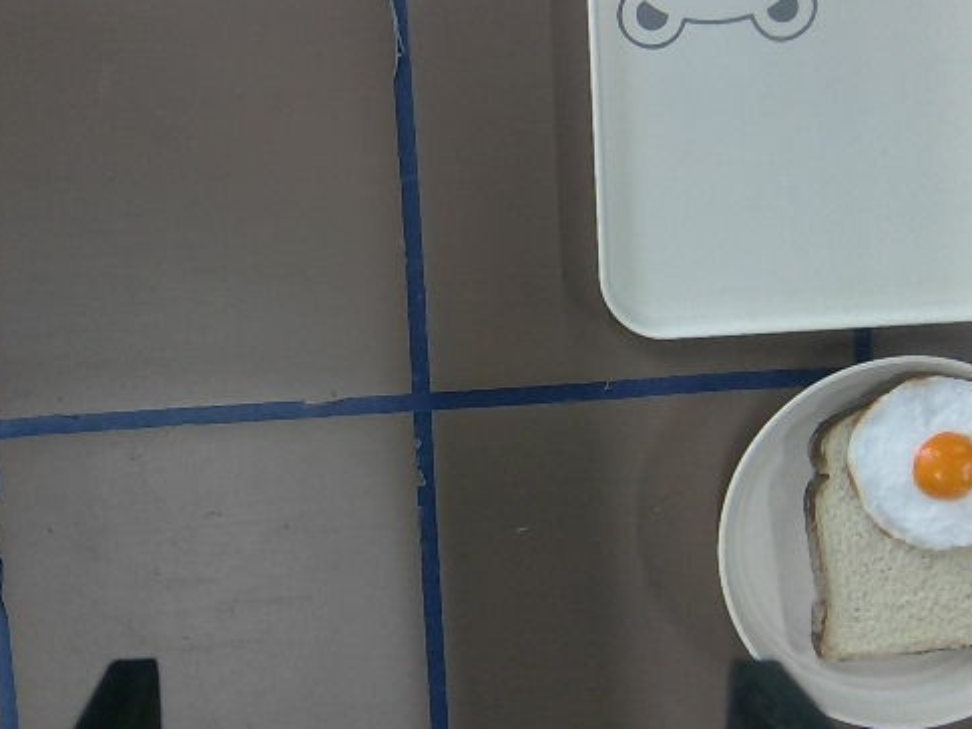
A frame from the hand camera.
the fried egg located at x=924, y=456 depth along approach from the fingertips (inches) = 12.5
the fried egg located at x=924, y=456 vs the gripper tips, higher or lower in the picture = higher
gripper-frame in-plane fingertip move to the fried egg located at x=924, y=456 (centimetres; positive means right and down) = 27.2, 3.3
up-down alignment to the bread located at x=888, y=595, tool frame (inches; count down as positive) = 4.3
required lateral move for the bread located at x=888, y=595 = right
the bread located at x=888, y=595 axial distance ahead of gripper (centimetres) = 32.0
